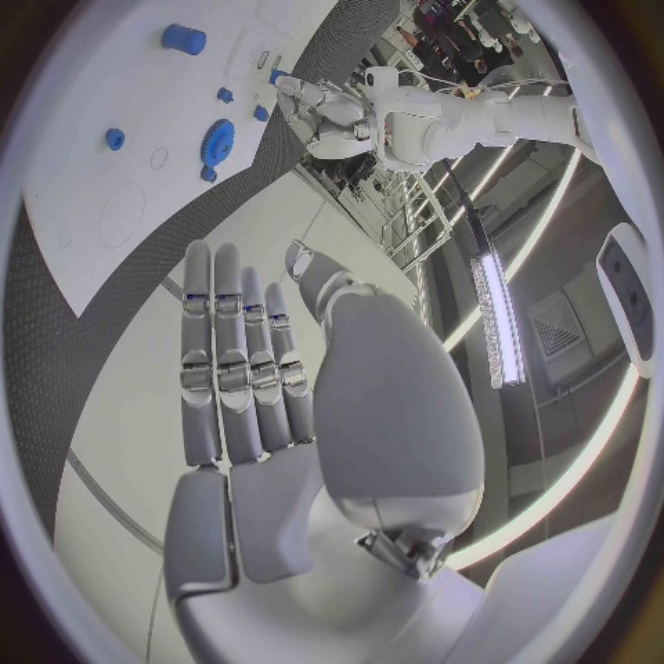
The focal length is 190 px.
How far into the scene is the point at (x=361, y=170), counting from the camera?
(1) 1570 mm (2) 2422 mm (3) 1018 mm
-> 1
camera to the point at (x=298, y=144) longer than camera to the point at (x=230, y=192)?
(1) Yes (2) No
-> 1
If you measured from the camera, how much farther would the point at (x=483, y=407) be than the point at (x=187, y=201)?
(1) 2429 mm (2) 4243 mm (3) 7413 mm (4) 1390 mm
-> 4
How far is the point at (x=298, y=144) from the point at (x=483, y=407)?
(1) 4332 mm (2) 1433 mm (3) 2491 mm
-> 3
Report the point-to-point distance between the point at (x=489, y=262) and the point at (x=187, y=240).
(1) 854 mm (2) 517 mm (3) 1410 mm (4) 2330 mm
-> 1
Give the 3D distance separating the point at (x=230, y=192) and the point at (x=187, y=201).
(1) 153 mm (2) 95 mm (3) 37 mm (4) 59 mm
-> 1
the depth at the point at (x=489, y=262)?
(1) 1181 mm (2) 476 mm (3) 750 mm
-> 2
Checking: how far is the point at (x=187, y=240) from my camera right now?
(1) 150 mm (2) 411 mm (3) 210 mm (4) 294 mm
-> 4
